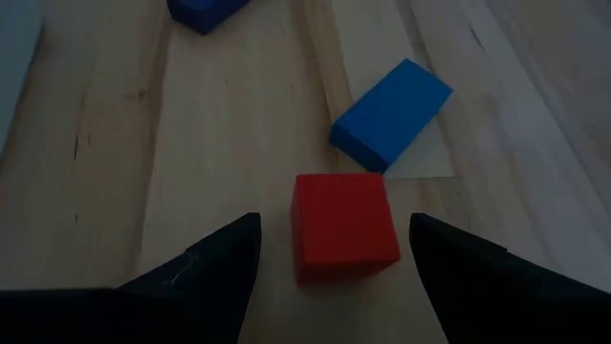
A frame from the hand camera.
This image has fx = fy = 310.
measured depth of the point at (304, 272): 10 centimeters.
estimated depth of the point at (557, 235): 13 centimeters.
nearer the camera, the point at (258, 142) or the point at (544, 84): The point at (258, 142).
farther from viewpoint the point at (590, 198) vs the point at (87, 270): The point at (590, 198).
the point at (205, 59) range from camera: 16 centimeters.
point-to-point distance the point at (304, 272)–the point at (258, 142): 6 centimeters.
3D dist the point at (205, 59) to the point at (557, 235): 19 centimeters.
the point at (87, 270) ↔ the point at (544, 84) distance: 24 centimeters.
